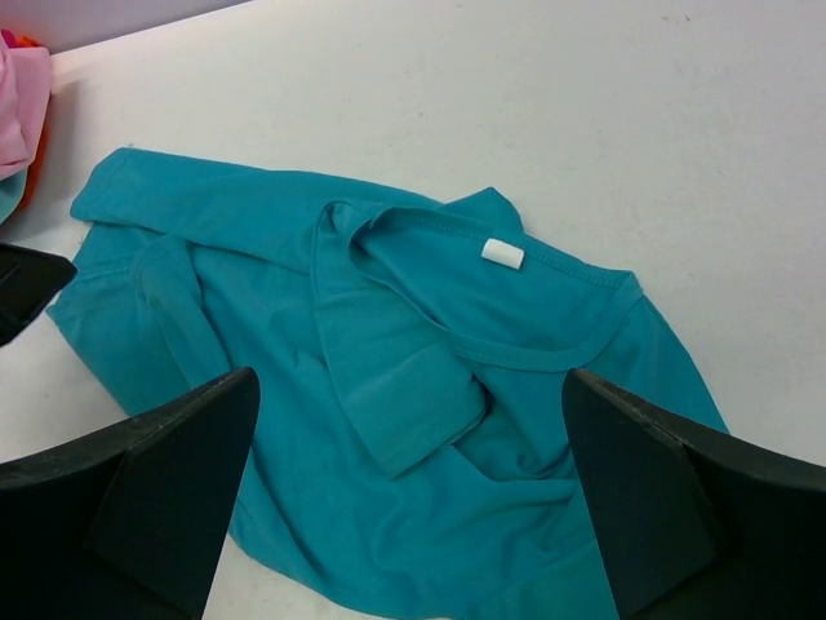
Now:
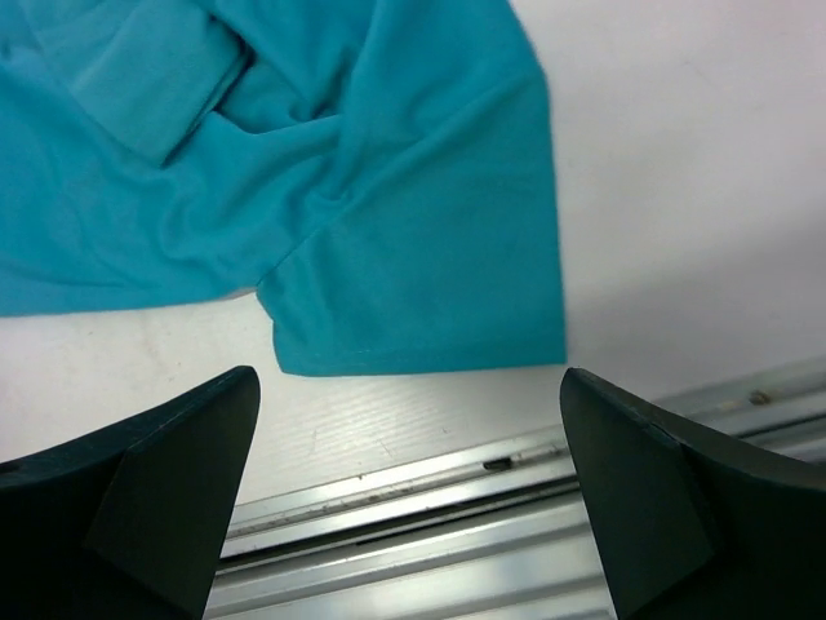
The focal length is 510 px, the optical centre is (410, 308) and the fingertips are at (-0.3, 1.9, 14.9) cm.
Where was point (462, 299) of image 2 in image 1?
out of view
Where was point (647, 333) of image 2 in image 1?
out of view
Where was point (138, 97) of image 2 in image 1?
[397, 422]
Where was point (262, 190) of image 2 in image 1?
[479, 524]
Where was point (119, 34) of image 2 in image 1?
[396, 370]
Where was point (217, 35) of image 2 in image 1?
[475, 391]
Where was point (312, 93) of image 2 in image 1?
[548, 455]
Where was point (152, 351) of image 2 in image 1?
out of view
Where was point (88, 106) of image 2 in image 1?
[354, 419]
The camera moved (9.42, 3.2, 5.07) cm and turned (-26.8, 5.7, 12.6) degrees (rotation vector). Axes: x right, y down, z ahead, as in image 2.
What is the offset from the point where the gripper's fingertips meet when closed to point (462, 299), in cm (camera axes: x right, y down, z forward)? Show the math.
Same point in image 1: out of view, so can't triangulate
Estimated depth ≈ 25.1 cm
Right of the camera = (x − centre x) × depth / focal length = (462 − 410) × 25.1 / 510 = 2.6 cm
Down from the camera = (y − centre y) × depth / focal length = (299 − 308) × 25.1 / 510 = -0.4 cm
Offset = (right, down, depth) − fingertips = (2.6, -0.4, 25.1) − (-0.3, 1.9, 14.9) = (2.9, -2.3, 10.2) cm
Would the fingertips close on that exact spot? no
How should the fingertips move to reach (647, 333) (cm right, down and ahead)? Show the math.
Same point in image 1: out of view, so can't triangulate
Estimated depth ≈ 24.0 cm
Right of the camera = (x − centre x) × depth / focal length = (647 − 410) × 24.0 / 510 = 11.2 cm
Down from the camera = (y − centre y) × depth / focal length = (333 − 308) × 24.0 / 510 = 1.2 cm
Offset = (right, down, depth) − fingertips = (11.2, 1.2, 24.0) − (-0.3, 1.9, 14.9) = (11.5, -0.7, 9.1) cm
Would the fingertips close on that exact spot? no
